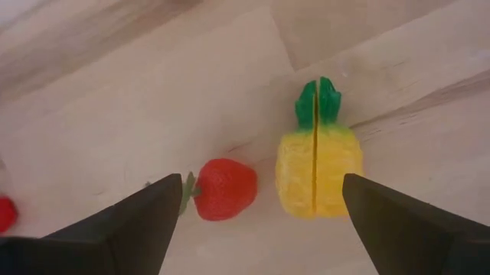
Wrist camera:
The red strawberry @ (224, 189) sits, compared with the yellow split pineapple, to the left in the photo.
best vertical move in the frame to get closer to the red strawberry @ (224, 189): down
